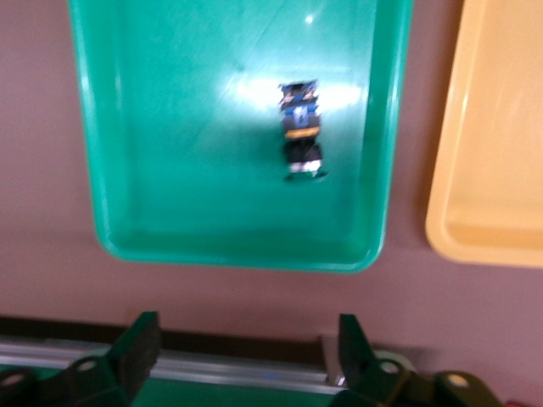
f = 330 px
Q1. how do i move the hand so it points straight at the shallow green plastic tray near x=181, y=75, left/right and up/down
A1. 0.065 meters to the left, 0.154 meters up

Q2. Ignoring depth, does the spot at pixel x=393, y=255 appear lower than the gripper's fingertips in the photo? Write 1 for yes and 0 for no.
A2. 0

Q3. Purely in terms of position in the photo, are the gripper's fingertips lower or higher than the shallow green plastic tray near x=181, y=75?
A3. lower

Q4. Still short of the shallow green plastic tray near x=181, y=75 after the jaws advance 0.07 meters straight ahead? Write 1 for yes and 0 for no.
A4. 1

